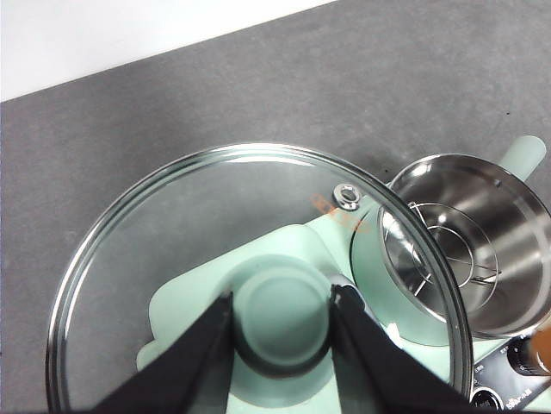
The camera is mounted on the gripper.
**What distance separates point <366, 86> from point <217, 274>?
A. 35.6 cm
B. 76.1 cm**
A. 35.6 cm

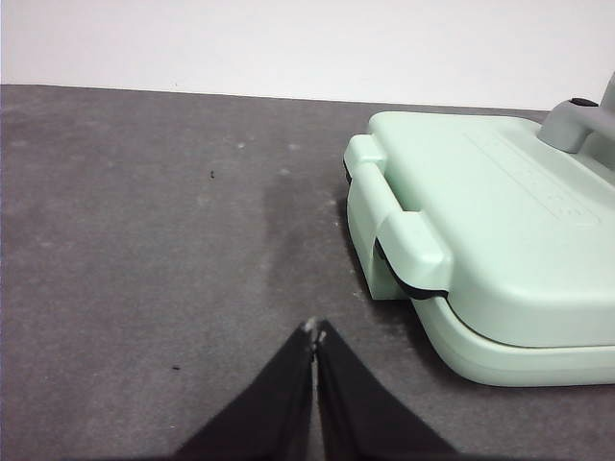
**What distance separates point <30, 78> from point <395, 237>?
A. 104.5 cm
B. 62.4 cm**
B. 62.4 cm

